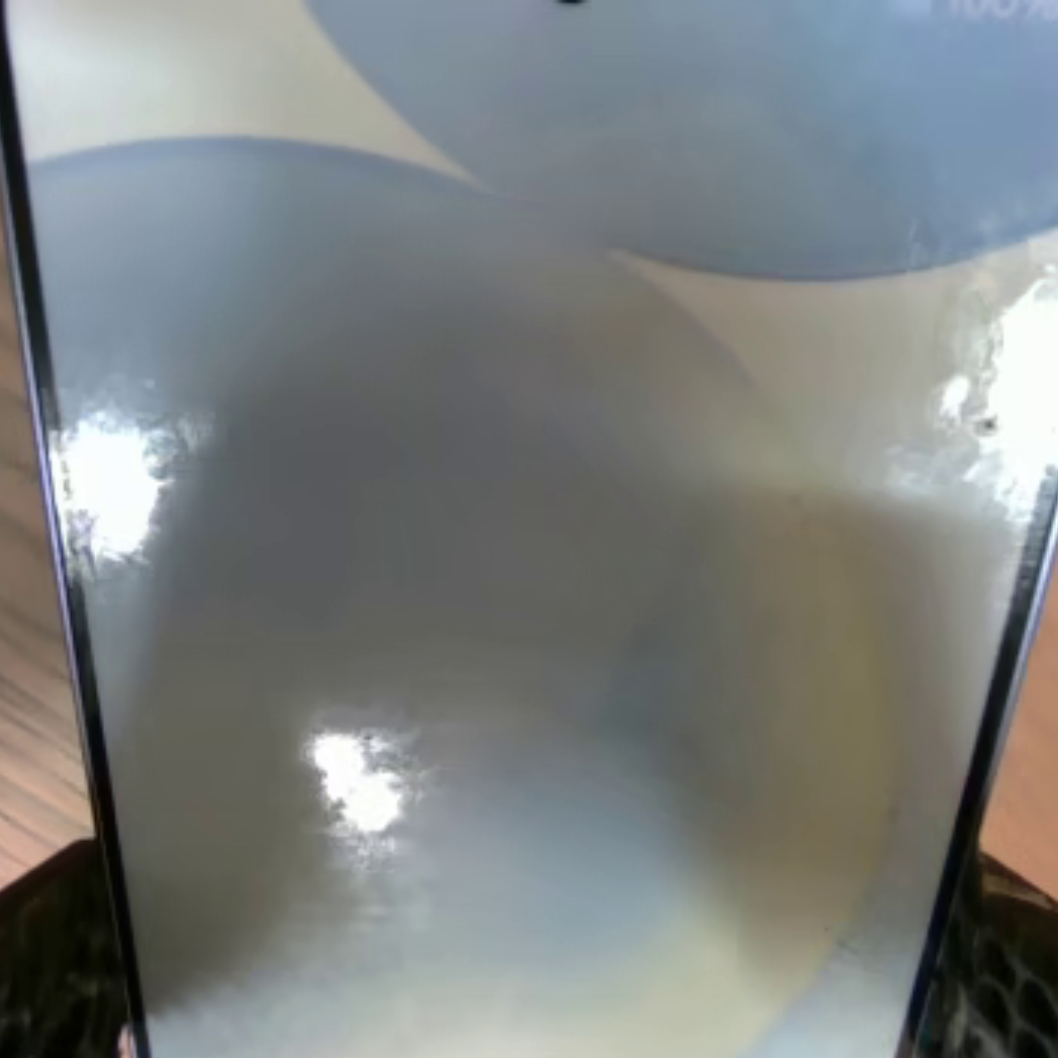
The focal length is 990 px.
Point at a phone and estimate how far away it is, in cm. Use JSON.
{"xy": [565, 307], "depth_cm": 6.7}
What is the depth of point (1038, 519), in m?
0.072
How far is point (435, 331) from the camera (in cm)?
6.8
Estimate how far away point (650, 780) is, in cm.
8.0
